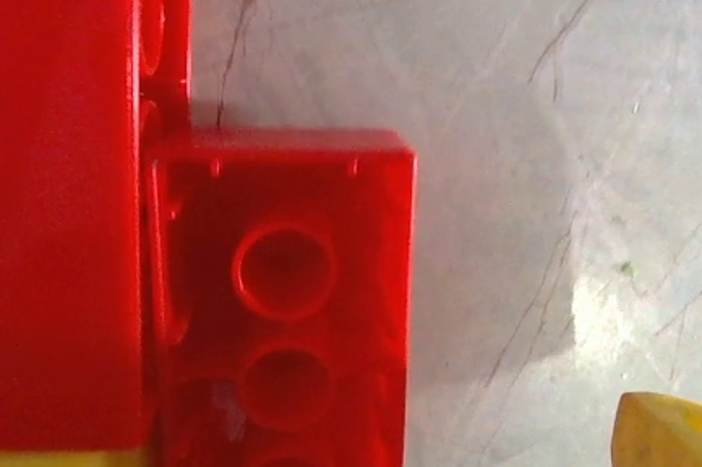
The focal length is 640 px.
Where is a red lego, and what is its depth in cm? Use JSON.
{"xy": [281, 226], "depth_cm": 7.4}
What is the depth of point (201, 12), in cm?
9.1
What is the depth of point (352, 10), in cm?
9.4
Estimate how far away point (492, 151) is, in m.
0.10
